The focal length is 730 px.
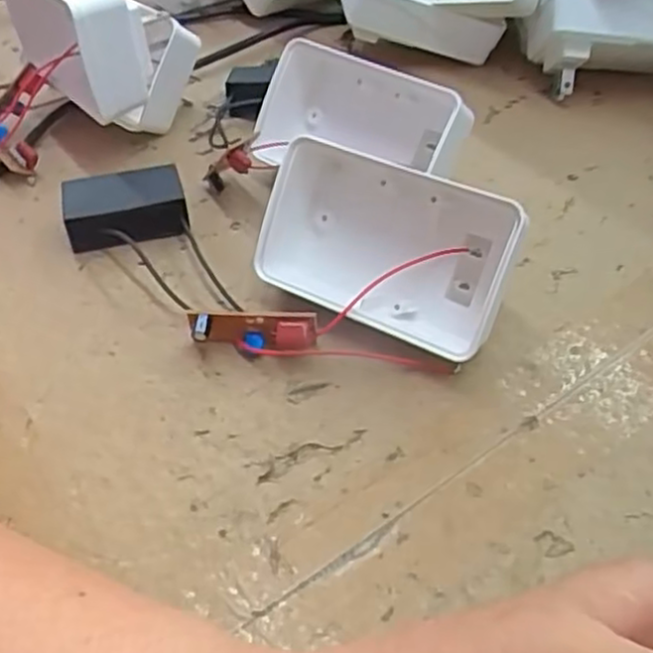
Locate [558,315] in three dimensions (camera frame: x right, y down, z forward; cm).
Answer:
(8.7, -0.4, 27.3)

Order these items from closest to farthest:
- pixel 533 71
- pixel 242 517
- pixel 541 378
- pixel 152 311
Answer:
1. pixel 242 517
2. pixel 541 378
3. pixel 152 311
4. pixel 533 71

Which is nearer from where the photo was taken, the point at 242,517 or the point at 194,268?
the point at 242,517

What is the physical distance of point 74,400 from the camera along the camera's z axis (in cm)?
24.7

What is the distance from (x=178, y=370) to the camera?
0.257 metres

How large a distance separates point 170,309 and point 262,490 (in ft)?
0.290

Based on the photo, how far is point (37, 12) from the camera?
32.8cm

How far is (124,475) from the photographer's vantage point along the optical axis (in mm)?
227

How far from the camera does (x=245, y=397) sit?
24.8 centimetres

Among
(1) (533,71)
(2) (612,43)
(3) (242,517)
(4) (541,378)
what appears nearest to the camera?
(3) (242,517)

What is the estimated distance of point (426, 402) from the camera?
246mm

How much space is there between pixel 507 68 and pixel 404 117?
0.129 metres

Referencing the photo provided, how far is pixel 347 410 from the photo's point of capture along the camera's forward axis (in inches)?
9.58

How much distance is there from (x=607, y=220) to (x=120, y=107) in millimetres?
221

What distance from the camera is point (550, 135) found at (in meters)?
0.357

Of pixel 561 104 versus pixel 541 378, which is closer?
pixel 541 378

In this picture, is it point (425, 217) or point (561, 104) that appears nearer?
point (425, 217)

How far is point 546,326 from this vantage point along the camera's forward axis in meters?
0.269

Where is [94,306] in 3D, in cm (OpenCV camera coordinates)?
(-8.9, -0.8, 28.0)

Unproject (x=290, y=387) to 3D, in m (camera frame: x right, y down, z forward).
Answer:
(-0.012, 0.021, 0.250)

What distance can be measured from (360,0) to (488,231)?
20.3 cm

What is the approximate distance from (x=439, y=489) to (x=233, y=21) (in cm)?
36.1

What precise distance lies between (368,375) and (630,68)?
0.842 feet
